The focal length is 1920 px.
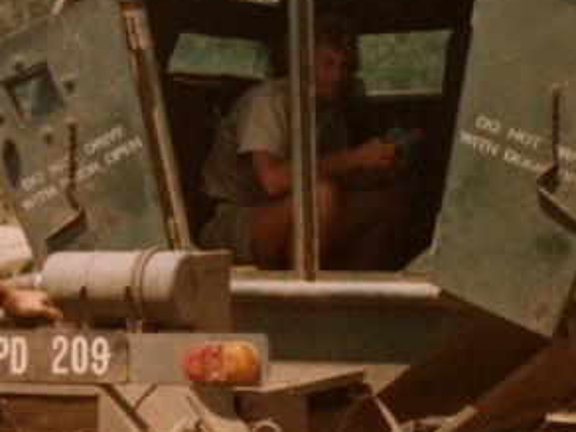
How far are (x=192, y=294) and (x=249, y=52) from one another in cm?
377

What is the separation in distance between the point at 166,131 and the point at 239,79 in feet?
6.41

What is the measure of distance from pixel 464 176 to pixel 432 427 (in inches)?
38.9

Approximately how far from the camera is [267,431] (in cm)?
608

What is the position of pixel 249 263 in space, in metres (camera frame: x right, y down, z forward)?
(-0.16, 0.20, 7.97)

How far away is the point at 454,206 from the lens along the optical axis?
22.7 ft

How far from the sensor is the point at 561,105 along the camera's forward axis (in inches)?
266

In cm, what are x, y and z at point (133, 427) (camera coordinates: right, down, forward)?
(-47, 64, 581)

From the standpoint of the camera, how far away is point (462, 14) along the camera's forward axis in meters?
10.0

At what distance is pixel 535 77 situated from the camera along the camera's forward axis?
678 cm

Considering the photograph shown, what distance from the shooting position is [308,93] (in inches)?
290

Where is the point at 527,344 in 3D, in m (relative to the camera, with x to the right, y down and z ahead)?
(0.93, 0.50, 7.51)

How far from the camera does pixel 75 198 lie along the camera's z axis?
759cm

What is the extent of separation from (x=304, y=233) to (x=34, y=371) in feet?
5.47

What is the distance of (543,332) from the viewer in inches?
269

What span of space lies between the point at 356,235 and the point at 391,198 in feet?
0.75

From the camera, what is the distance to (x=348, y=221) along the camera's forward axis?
8.37 metres

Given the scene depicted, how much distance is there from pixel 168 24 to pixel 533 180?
263cm
